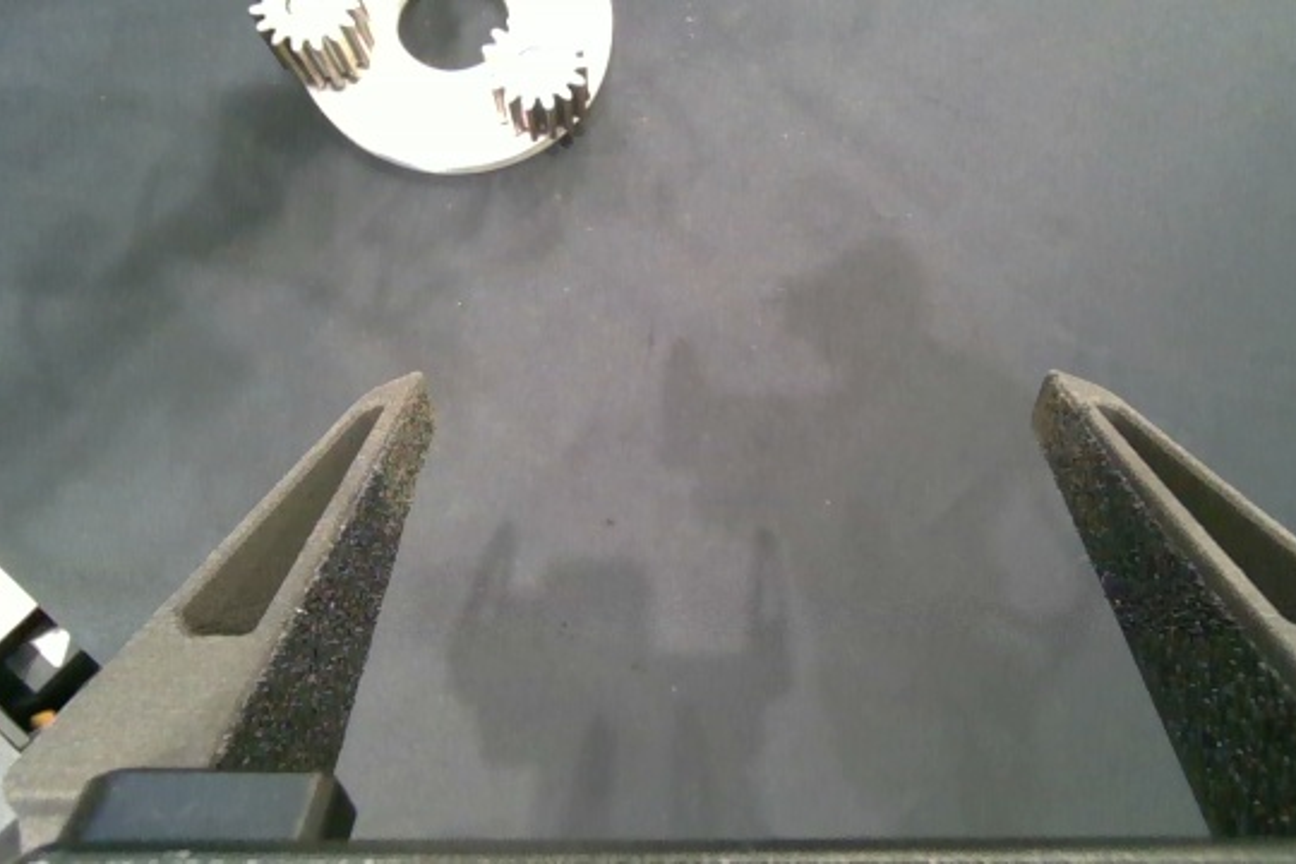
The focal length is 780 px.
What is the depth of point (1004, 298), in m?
0.344
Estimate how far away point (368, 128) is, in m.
0.328
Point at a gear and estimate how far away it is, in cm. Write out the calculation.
Location: (310, 39)
Opposite edges: (270, 45), (370, 45)
Apparent size = 370 - 270 = 100 px
Real size: about 4.0 cm
Depth = focal length * real size / apparent size = 780 * 4.0 / 100 = 31.2 cm
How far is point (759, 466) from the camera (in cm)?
32.6
